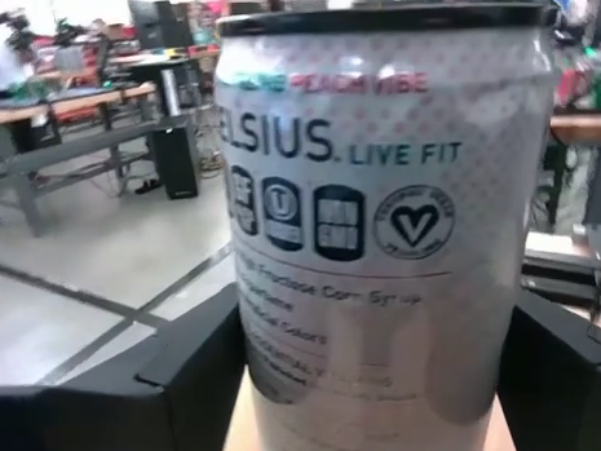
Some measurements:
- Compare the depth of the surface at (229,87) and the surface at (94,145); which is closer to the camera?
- the surface at (229,87)
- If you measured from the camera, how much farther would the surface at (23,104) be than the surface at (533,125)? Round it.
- 9 feet
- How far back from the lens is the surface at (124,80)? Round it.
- 12 feet
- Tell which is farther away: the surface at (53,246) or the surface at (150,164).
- the surface at (150,164)
